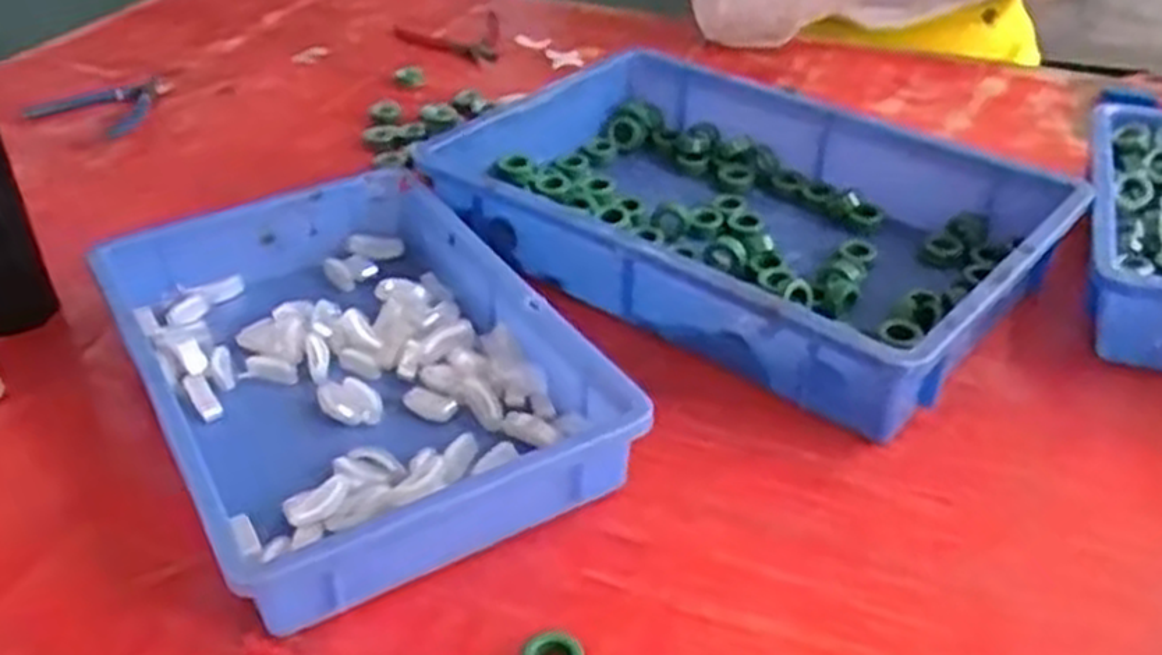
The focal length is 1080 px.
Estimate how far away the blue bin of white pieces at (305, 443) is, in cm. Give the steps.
Edges: (225, 584), (652, 401)
Real size ≈ 30.1 cm
Apparent size = √((652 − 225)² + (584 − 401)²) = 465 px
Distance from the camera = focal length × real size ÷ apparent size = 1080 × 30.1 ÷ 465 = 69.9 cm
